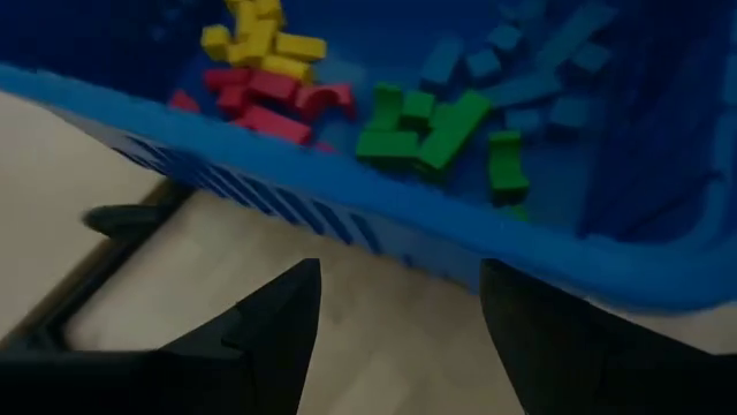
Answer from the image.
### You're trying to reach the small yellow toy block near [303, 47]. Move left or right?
left

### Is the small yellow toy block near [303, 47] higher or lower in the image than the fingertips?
higher

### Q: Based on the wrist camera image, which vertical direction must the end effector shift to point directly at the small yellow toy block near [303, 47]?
up

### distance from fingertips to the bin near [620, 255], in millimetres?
85 mm

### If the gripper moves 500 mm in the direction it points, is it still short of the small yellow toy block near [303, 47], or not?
no

